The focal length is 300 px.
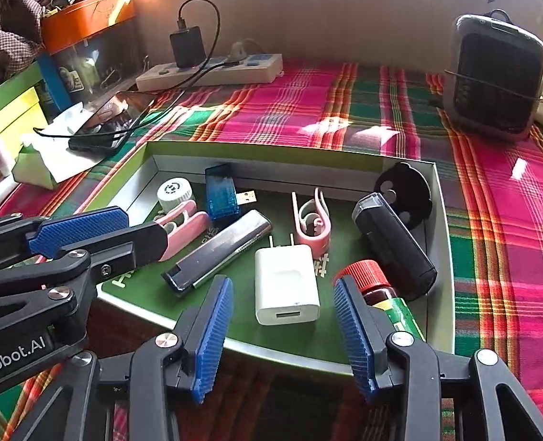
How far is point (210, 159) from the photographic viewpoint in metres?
0.239

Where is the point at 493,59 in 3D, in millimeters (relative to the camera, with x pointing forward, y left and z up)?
(202, -226, 162)

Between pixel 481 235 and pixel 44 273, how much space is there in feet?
0.828

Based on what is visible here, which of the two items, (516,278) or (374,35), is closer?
(516,278)

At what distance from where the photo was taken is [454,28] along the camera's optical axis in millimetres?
220

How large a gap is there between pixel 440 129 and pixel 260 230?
0.234 m

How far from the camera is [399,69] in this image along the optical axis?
15.95 inches

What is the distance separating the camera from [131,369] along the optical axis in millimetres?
65

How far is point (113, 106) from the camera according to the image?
363mm

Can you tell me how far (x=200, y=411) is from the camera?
12.7 cm

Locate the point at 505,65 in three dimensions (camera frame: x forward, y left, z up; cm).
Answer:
(19.6, -23.9, 15.6)

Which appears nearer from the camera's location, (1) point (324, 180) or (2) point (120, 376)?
(2) point (120, 376)

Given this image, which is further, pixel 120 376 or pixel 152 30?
pixel 152 30

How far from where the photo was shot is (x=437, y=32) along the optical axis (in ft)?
1.125

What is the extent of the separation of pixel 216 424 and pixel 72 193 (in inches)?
10.89

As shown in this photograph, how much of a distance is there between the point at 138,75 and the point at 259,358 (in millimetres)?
660

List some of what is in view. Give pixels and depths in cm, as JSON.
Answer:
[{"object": "pink clip", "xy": [182, 226], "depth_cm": 19.1}, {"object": "red-capped bottle", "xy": [367, 279], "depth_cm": 13.7}, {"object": "silver lighter", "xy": [218, 255], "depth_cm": 18.0}, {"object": "white charger", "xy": [286, 291], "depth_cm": 14.7}, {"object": "black cylinder", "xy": [393, 252], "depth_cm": 15.0}, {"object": "green-rimmed tray", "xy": [441, 224], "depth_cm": 15.1}]

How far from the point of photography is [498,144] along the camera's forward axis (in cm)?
25.0
